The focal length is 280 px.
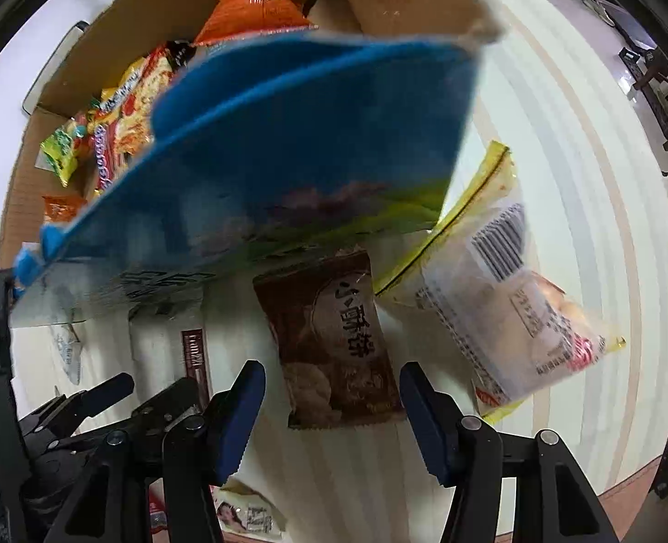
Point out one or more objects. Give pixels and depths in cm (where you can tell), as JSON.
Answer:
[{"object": "desk", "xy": [563, 175]}, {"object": "brown snack pack", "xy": [334, 340], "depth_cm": 14.5}, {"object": "pale tiled floor", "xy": [611, 44]}, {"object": "striped counter", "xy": [586, 221]}, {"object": "clear pouch", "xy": [503, 303]}]

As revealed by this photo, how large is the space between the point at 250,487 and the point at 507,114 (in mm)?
311

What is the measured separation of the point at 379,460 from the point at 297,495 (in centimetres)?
7.2

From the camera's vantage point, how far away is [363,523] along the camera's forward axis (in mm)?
141

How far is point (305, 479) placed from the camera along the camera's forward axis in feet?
0.50

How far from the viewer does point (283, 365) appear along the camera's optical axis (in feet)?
0.51

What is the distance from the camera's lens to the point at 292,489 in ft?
0.51

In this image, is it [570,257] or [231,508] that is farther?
[231,508]

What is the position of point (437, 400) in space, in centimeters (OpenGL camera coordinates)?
(3.3, -4.1, -7.9)

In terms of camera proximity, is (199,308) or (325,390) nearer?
(325,390)

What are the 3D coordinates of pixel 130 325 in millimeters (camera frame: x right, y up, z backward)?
(-173, -42, -191)

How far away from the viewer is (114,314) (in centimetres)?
20.2

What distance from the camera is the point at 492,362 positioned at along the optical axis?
0.320ft

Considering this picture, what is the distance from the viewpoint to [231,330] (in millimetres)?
167

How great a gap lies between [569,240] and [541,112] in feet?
0.27

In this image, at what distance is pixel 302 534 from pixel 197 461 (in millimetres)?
189

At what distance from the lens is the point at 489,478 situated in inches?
1.80
